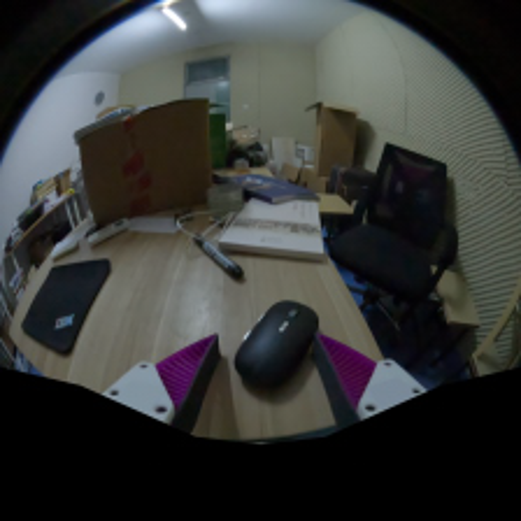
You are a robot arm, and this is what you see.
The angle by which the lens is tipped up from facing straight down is 54 degrees.
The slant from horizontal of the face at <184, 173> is 89 degrees.
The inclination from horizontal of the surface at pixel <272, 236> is 2 degrees.
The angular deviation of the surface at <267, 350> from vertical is 76 degrees.
